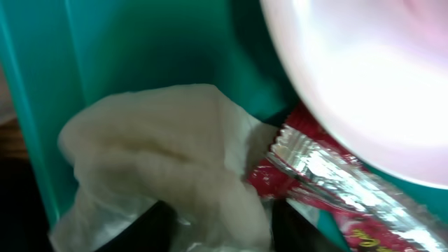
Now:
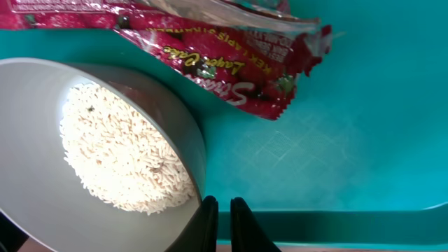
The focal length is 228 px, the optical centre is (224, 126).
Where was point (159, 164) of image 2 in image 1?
out of view
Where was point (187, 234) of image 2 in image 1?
on the gripper
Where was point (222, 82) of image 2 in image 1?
out of view
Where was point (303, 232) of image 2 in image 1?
out of view
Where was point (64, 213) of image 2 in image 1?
out of view
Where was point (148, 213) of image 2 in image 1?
out of view
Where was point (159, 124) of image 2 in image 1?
out of view
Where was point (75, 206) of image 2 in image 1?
out of view
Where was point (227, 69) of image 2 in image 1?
out of view
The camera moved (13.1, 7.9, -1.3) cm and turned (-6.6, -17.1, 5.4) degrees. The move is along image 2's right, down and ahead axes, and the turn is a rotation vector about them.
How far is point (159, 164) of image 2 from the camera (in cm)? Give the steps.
Match in image 1: out of view, so can't triangulate
Estimated depth ≈ 13.4 cm
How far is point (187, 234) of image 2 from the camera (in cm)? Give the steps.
Match in image 1: it moves with the camera, so can't triangulate
Estimated depth ≈ 6.2 cm
